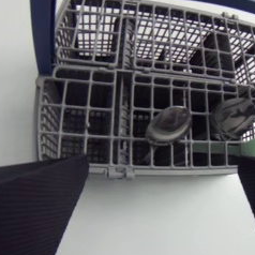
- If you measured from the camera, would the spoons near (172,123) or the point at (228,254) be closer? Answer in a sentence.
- Weighing the spoons near (172,123) against the point at (228,254) for camera distance, the nearer is the spoons near (172,123).
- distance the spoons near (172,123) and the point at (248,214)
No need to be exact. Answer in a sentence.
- The spoons near (172,123) and the point at (248,214) are 0.22 meters apart.
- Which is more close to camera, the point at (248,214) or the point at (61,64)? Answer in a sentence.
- Between the point at (61,64) and the point at (248,214), the nearer to the camera turns out to be the point at (61,64).
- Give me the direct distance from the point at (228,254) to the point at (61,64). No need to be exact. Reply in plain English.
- Straight-line distance, the point at (228,254) to the point at (61,64): 0.29 meters.
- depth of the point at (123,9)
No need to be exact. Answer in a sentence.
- The estimated depth of the point at (123,9) from the camera is 0.20 meters.
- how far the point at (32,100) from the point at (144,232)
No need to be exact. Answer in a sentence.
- From the point at (32,100) to the point at (144,232) it is 0.20 meters.
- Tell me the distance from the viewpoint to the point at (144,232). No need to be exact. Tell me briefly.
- The point at (144,232) sits 0.26 meters from the camera.
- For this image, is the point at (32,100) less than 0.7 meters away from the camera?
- Yep
